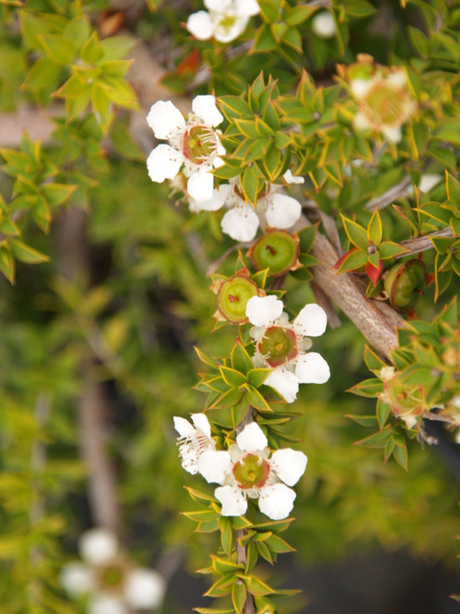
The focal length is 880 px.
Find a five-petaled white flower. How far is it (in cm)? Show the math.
Position in the image: (250, 215)
Edges: (192, 210), (301, 205)
Span in the image = √((301 − 192)² + (210 − 205)²) = 109 px
True span ≈ 1.6 cm
Distance = focal length × true span / span in the image = 880 × 1.6 / 109 = 12.9 cm
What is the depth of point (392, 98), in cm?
11.5
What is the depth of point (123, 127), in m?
0.162
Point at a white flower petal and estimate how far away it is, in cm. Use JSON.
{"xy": [165, 119], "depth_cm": 12.9}
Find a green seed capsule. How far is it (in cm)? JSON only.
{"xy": [406, 284], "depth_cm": 12.6}
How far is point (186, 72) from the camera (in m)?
0.155
